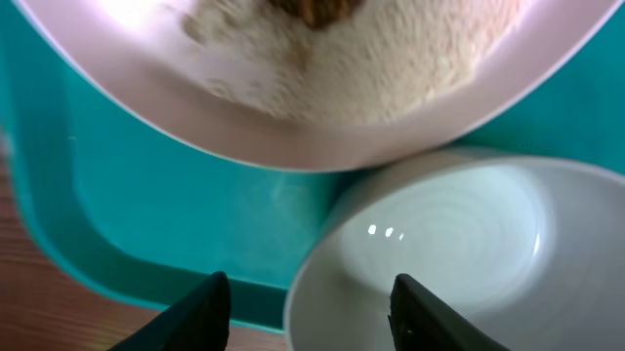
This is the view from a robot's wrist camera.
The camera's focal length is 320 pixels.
I'd like to know how much farther the spot at pixel x=133, y=206 is than the white crumbs at x=392, y=67 from where the camera is. Report lengths in inches. Format: JSON Answer: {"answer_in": 1.6}
Estimate how far from the lens the spot at pixel x=147, y=146 is. Report lengths in inches. Format: JSON Answer: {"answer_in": 5.3}
Which is farther from the spot the photo was taken from, the teal tray at x=146, y=214 or the spot at pixel x=552, y=197? Format: JSON Answer: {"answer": "teal tray at x=146, y=214"}
Give me the range from the camera to the spot at pixel x=424, y=164. Report lengths in inches. Format: JSON Answer: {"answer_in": 4.1}
What's the depth of the spot at pixel x=275, y=78 in this frame in inches? Format: JSON Answer: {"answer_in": 4.4}
The spot at pixel x=20, y=317 — depth in inches? Format: JSON Answer: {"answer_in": 7.3}
Estimate, in the real 3D scene, the distance from the teal tray at x=146, y=214 to the white crumbs at x=392, y=67. Report lengths in inches. Format: JSON Answer: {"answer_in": 4.9}
In this picture, how far from the camera is the spot at pixel x=505, y=233 in inches? Format: JSON Answer: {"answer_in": 5.3}
